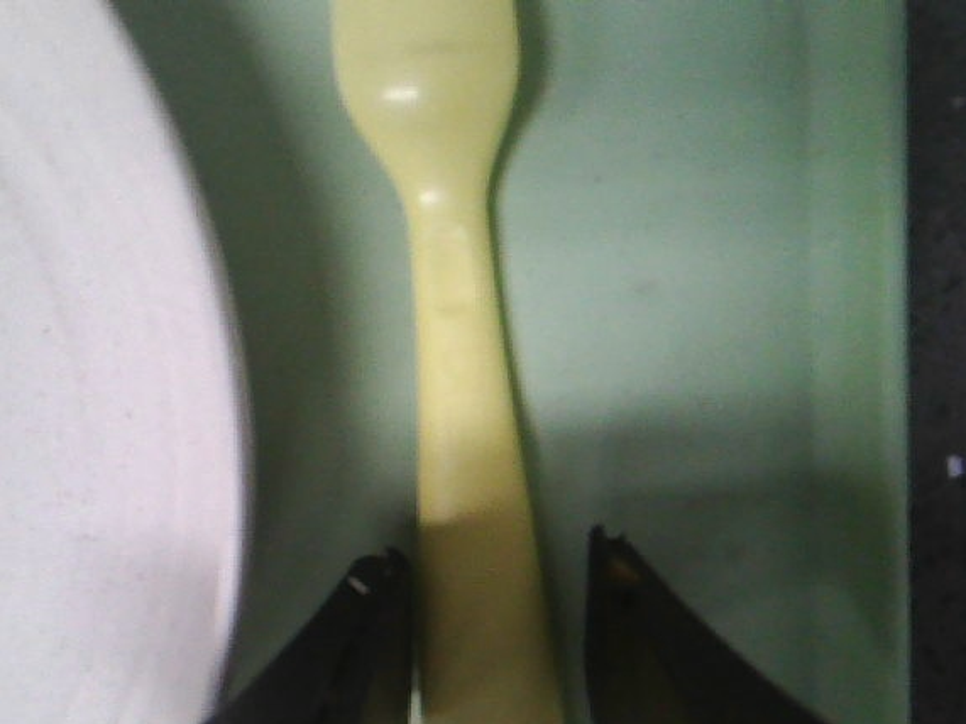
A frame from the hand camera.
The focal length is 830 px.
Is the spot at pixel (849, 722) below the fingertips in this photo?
Yes.
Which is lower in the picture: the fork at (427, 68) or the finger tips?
In the picture, the finger tips appear lower than the fork at (427, 68).
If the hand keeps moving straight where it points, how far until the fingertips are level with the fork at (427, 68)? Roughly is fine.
3 centimetres or so.
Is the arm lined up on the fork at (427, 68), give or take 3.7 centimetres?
no
